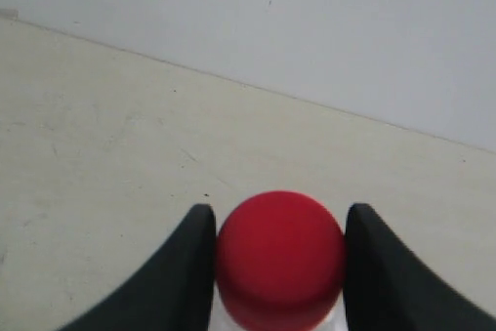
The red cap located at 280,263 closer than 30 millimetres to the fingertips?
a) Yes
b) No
a)

